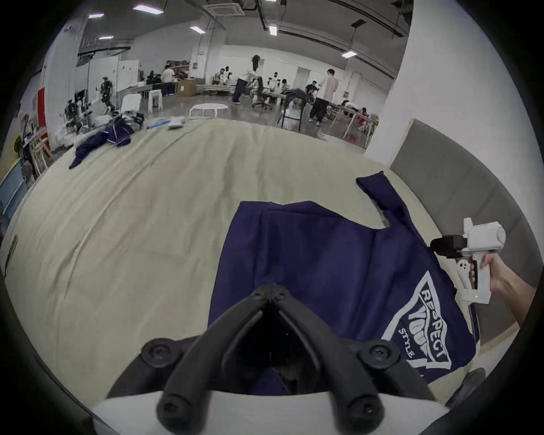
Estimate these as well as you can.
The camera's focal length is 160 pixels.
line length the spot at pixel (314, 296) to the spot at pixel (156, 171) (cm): 39.8
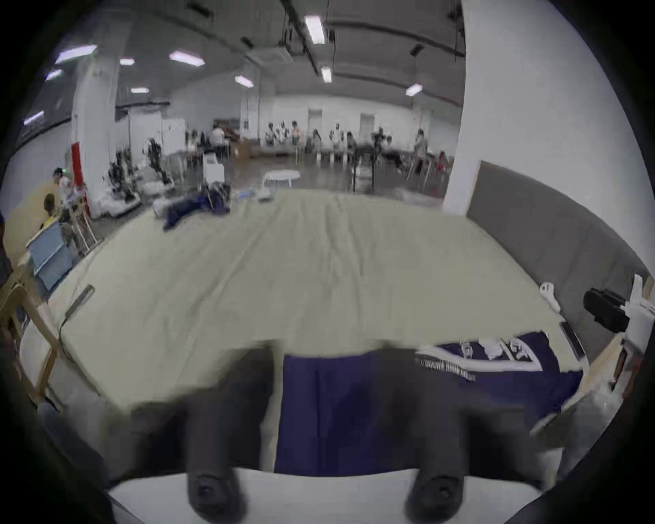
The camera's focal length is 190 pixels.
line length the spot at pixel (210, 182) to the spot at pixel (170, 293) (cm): 68.4
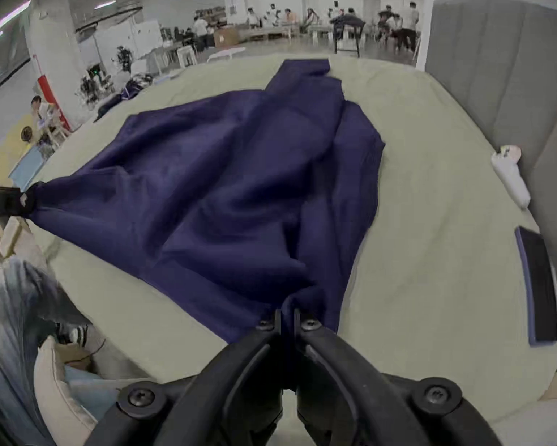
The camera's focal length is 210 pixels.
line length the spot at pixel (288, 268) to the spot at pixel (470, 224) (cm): 22.6
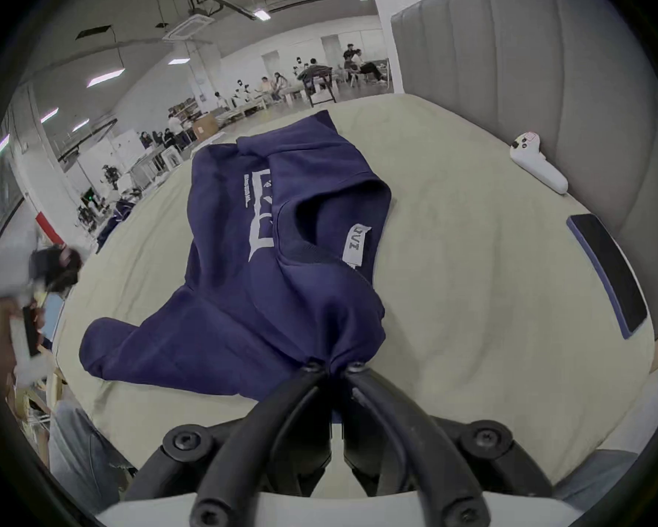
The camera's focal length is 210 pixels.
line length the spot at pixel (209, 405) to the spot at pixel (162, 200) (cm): 66.8
